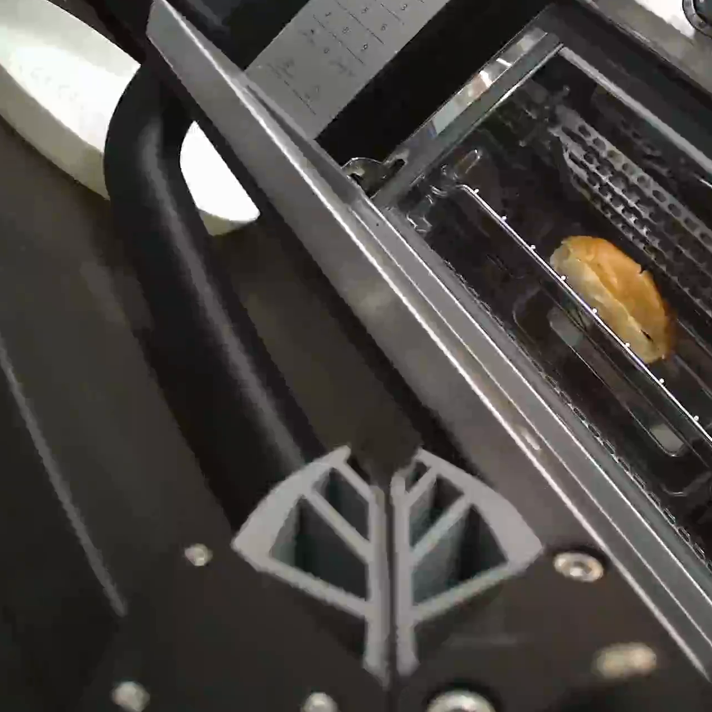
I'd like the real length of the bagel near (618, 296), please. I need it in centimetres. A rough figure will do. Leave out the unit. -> 10
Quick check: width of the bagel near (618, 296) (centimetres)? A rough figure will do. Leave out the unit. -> 4
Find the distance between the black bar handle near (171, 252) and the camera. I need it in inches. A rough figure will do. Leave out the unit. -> 7
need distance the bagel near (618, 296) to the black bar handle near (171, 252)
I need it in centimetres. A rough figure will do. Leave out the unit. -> 26
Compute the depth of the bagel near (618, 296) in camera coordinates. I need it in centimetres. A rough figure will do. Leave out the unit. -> 32
